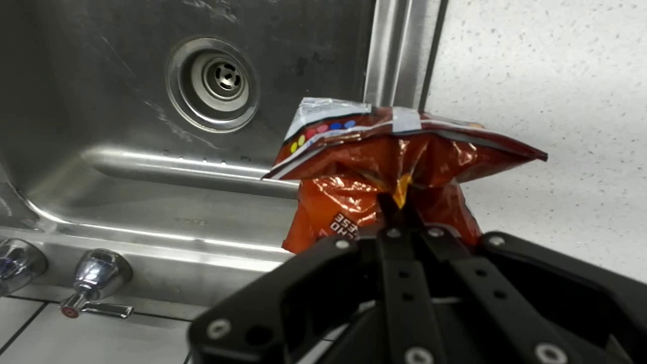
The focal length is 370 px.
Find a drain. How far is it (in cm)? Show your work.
Location: (212, 85)
Opposite edges: (212, 38), (212, 131)
Apparent size = 131 - 38 = 93 px
Actual size ≈ 11.6 cm
Distance = focal length * actual size / apparent size = 370 * 11.6 / 93 = 46.2 cm
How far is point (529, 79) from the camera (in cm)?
28.9
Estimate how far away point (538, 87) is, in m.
0.29
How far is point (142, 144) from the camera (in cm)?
49.0
